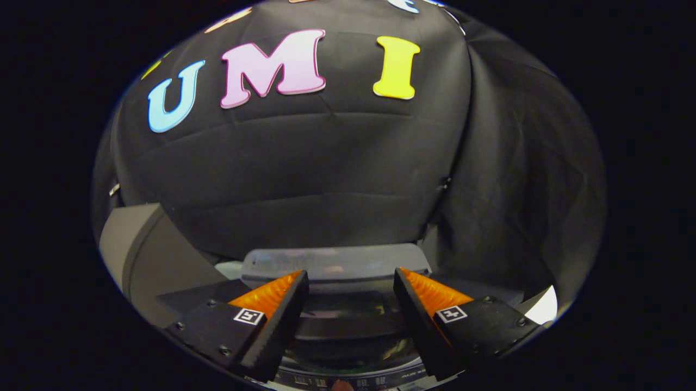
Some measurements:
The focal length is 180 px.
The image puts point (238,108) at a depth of 405 millimeters.
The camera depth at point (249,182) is 568 millimeters.
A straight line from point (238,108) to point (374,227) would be 777 millimeters long.
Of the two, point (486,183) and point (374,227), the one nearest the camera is point (486,183).
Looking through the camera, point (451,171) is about 696 millimeters away.
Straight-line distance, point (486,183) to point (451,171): 188 millimeters.
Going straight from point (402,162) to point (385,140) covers 121 millimeters.
